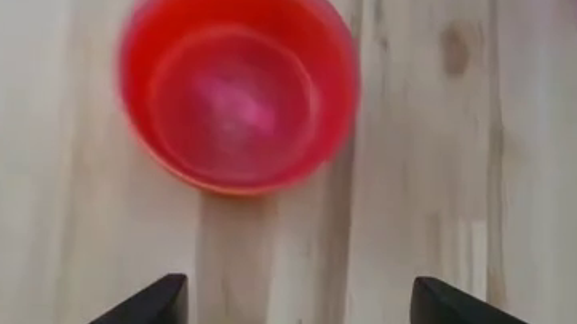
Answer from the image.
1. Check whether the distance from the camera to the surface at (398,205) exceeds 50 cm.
No.
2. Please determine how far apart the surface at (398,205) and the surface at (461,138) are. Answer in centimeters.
Roughly 6.3 cm in a straight line.
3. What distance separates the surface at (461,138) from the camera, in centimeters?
The camera is 33.5 cm from the surface at (461,138).
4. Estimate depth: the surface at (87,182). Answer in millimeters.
I'd estimate 276 mm.
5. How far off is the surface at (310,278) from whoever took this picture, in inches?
The camera is 11.4 in from the surface at (310,278).
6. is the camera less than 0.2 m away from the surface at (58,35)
No.
